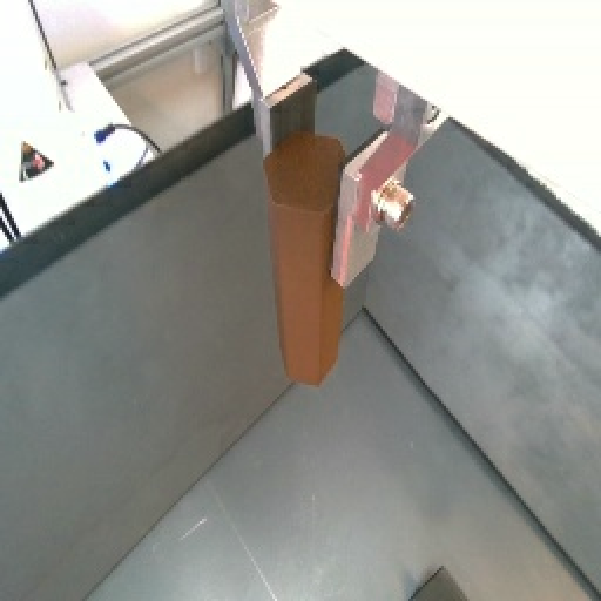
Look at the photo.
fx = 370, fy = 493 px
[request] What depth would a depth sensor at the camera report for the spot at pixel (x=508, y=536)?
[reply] Approx. 395 millimeters.
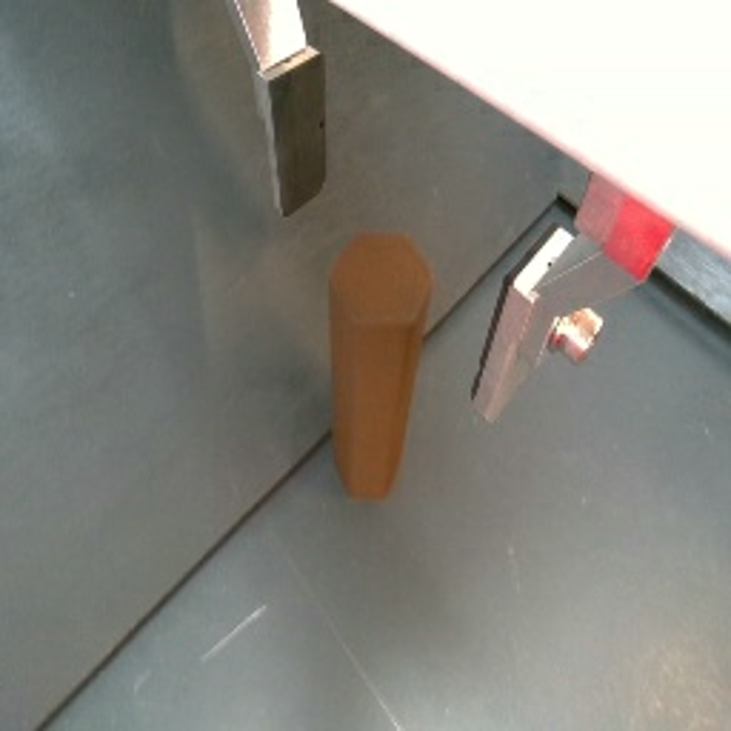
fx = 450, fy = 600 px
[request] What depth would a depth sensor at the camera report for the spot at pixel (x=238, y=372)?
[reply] Approx. 193 millimeters.
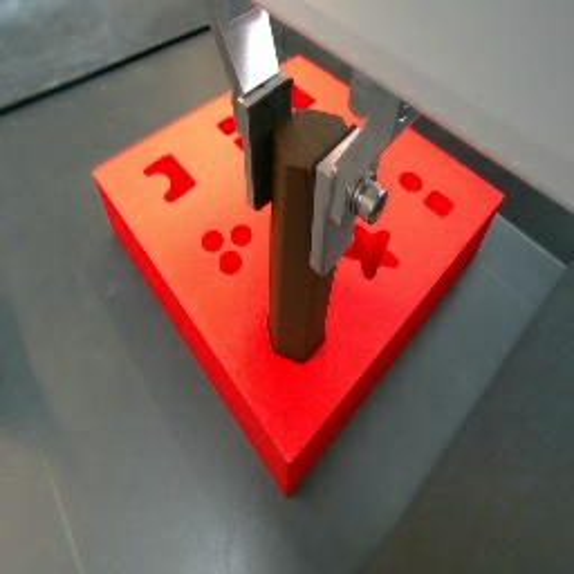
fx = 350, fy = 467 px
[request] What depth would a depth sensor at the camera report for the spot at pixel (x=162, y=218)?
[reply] Approx. 248 millimeters.
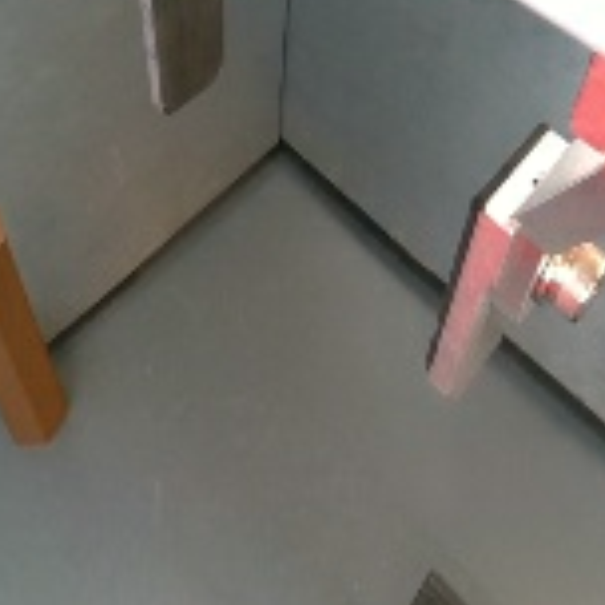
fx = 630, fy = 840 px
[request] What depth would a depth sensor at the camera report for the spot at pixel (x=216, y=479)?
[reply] Approx. 303 millimeters.
